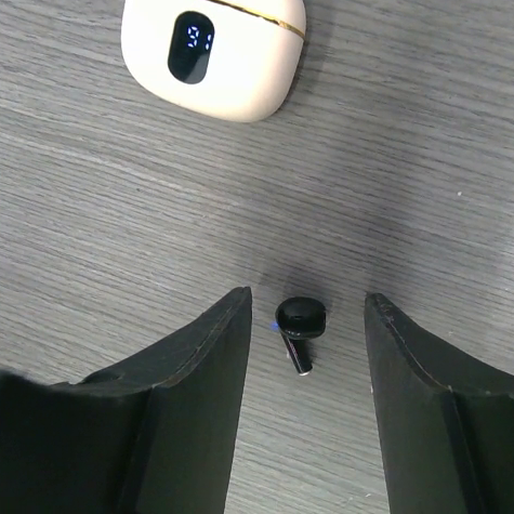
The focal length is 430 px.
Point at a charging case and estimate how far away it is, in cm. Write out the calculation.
Location: (220, 56)
Endpoints: (123, 58), (299, 58)
Span in pixels = 299 - 123 = 176 px
Real span ≈ 5.2 cm
Distance from the camera = focal length × real span / span in pixels = 430 × 5.2 / 176 = 12.7 cm
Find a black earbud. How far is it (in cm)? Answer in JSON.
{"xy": [302, 316], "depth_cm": 14.9}
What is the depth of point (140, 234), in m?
0.160
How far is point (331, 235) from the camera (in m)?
0.148
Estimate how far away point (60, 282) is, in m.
0.172
